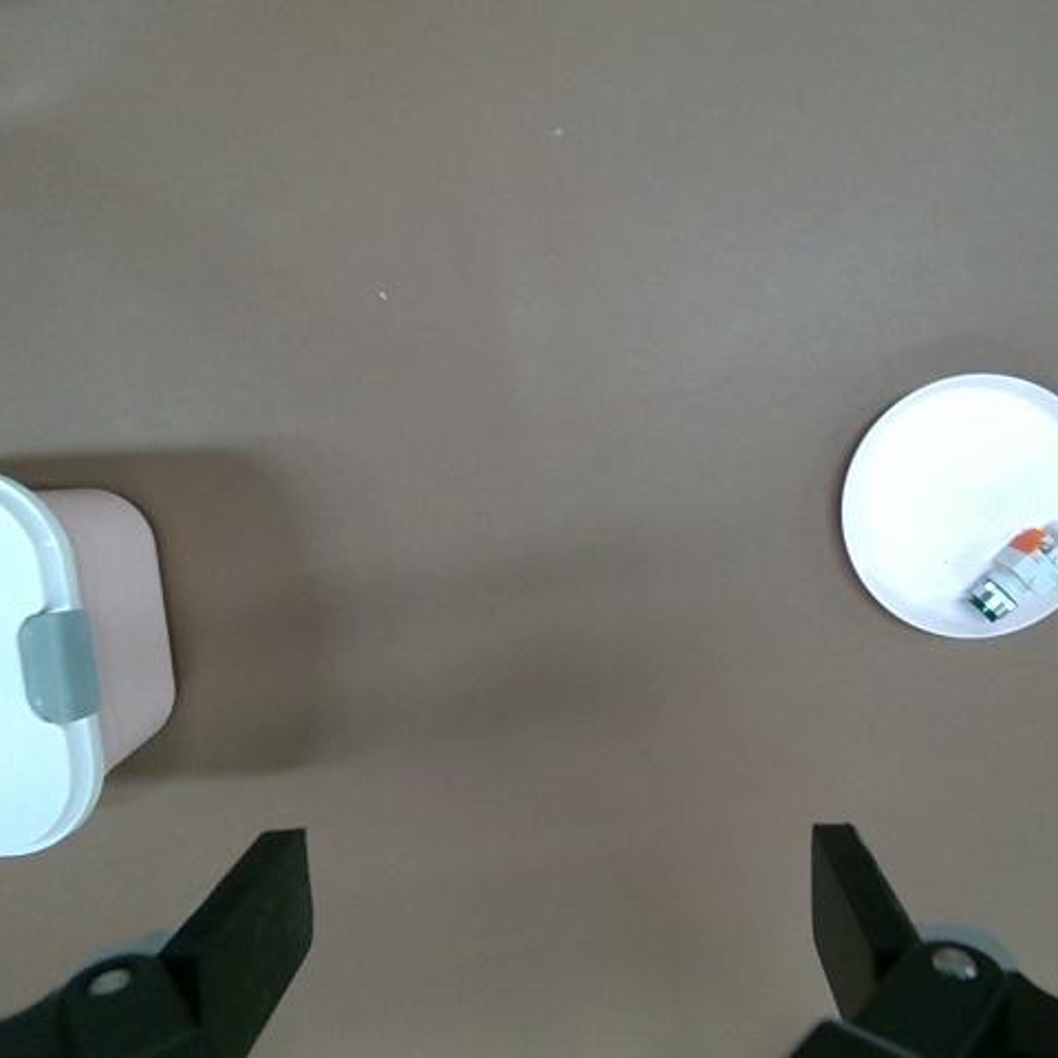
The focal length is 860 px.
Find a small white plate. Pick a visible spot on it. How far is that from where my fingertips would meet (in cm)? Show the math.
Where the fingertips would meet: at (561, 843), depth ≈ 16.4 cm
Small white plate: at (977, 457), depth ≈ 59.8 cm
Forward = object depth - fingertip depth = 59.8 - 16.4 = 43.4 cm
Right of the fingertips ≈ 26.4 cm
Down from the fingertips ≈ -11.3 cm
Distance = sqrt(forward^2 + right^2 + down^2) = sqrt(43.4^2 + 26.4^2 + (-11.3)^2) = 52.0 cm
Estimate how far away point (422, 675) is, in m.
0.647
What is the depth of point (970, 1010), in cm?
9.5
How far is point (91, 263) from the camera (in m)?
0.617
